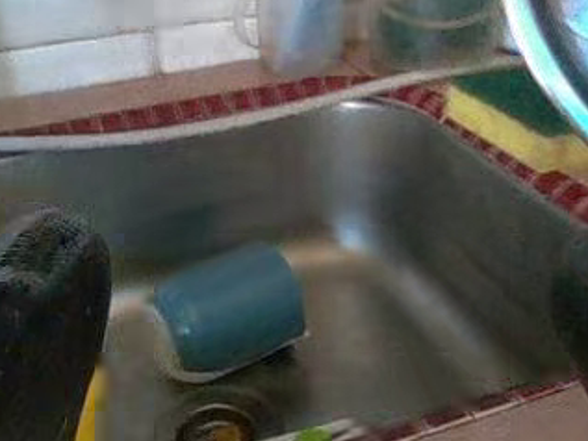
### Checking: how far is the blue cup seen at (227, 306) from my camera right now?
~485mm

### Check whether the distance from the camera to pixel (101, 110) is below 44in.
Yes

